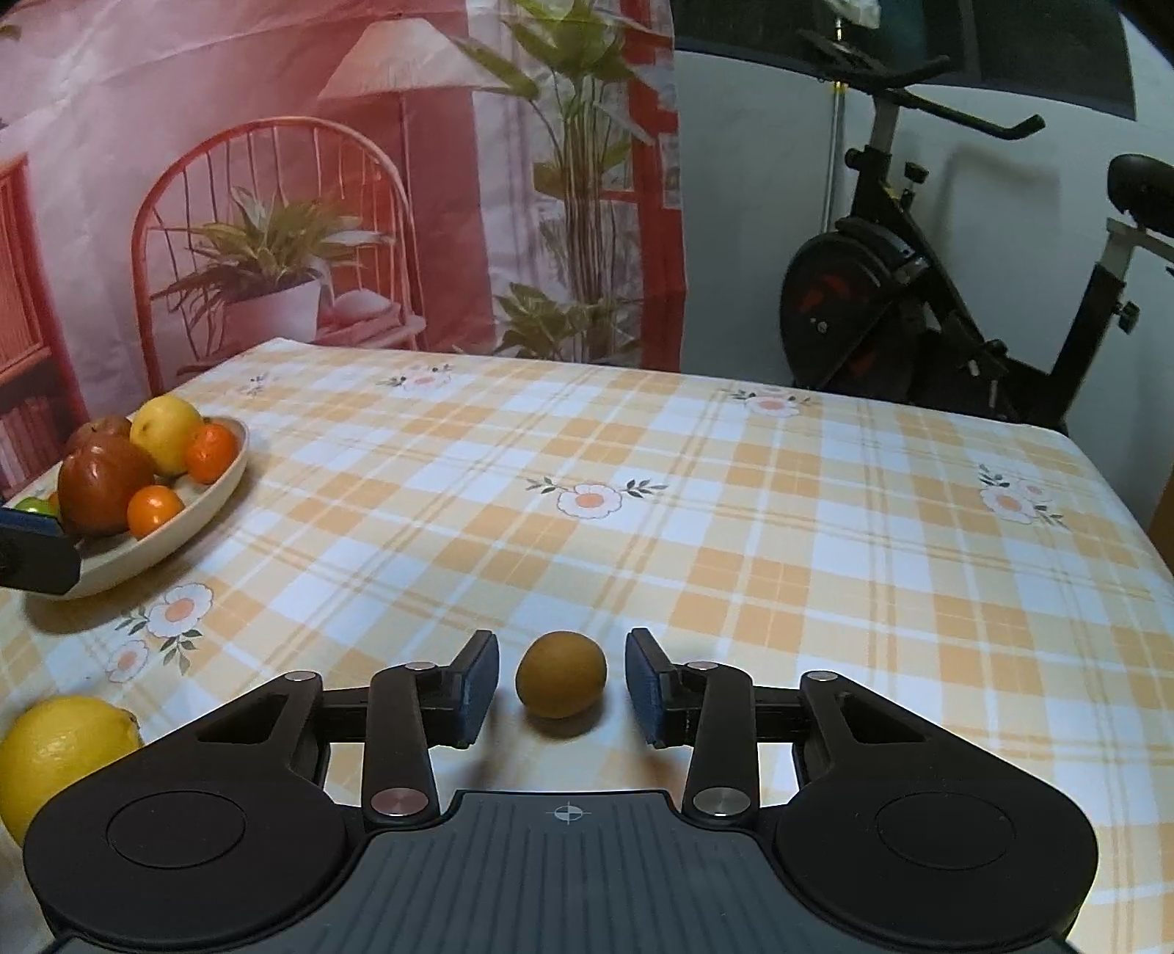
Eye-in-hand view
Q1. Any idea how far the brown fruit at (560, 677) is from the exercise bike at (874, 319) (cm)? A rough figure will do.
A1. About 118 cm.

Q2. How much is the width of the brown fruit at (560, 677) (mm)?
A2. 26 mm

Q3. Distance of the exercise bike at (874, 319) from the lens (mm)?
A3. Estimated at 997 mm.

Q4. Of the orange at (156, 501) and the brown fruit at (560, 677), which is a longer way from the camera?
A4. The orange is the farther one.

